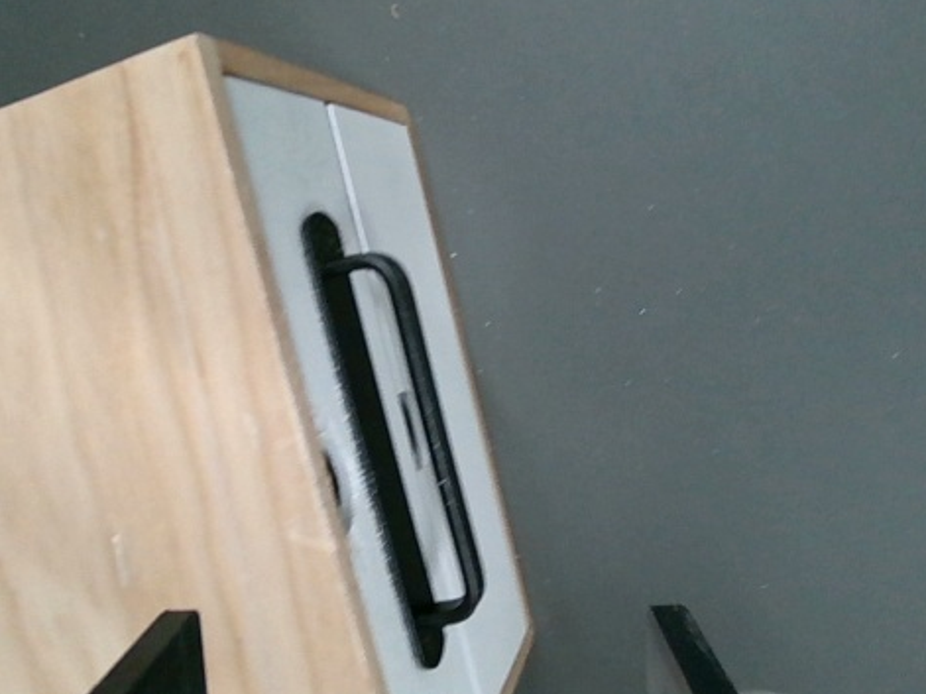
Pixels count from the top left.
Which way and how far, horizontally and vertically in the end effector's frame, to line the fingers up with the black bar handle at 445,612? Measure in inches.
0.2 left; 2.4 down
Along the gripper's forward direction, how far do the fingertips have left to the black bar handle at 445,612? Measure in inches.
6.8
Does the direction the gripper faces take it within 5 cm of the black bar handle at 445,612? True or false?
false
